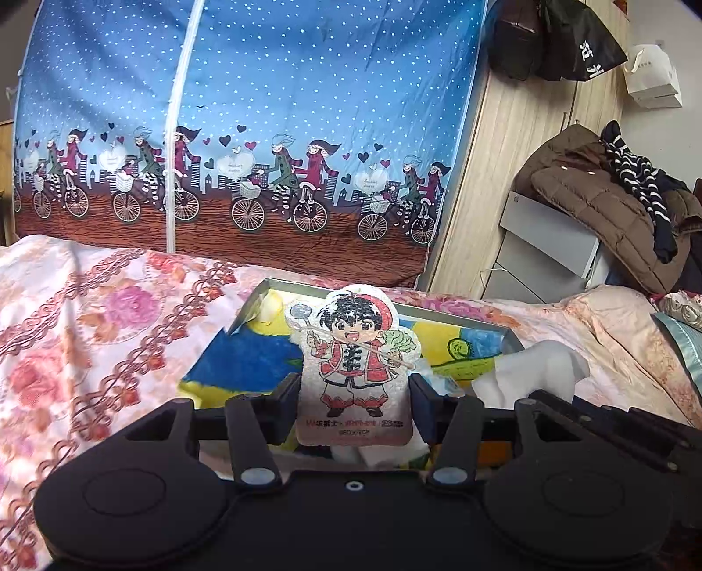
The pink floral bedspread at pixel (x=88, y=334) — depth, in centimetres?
27.3
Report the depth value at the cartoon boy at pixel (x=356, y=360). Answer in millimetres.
149
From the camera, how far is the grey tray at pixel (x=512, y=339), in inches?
16.6
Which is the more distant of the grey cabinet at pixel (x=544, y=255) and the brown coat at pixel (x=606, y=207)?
grey cabinet
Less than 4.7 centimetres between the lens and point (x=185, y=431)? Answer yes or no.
No
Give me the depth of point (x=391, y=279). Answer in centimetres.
106.8
